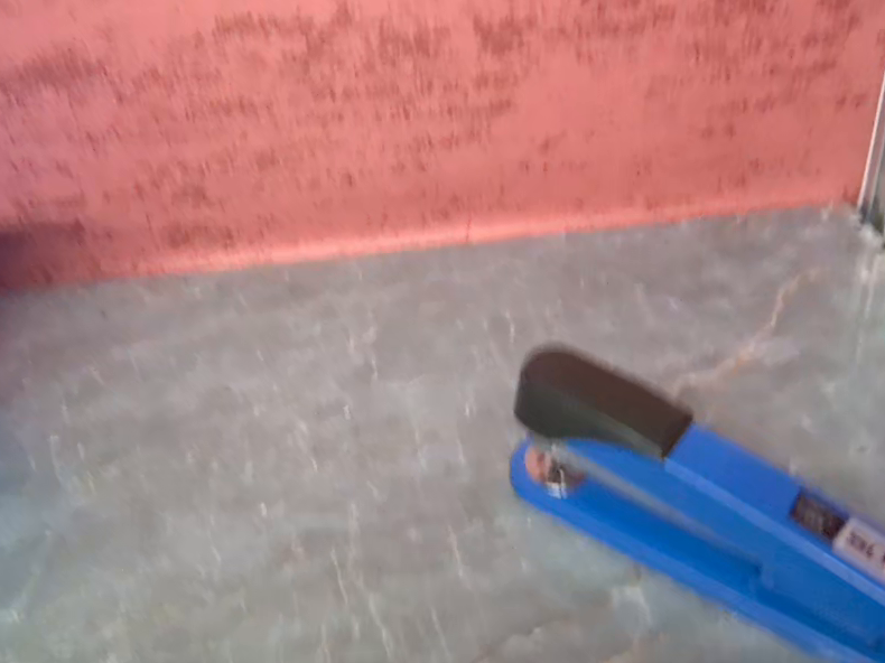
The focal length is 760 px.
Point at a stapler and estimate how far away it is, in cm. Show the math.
Pixel: (622, 467)
Edge pixels: (684, 583), (753, 455)
Apparent size = sqrt((753 - 684)^2 + (583 - 455)^2) = 145 px
Actual size ≈ 5.1 cm
Distance from the camera = focal length * actual size / apparent size = 760 * 5.1 / 145 = 26.7 cm
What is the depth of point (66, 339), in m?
0.45
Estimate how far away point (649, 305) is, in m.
0.41
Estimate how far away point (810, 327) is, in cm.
37.9
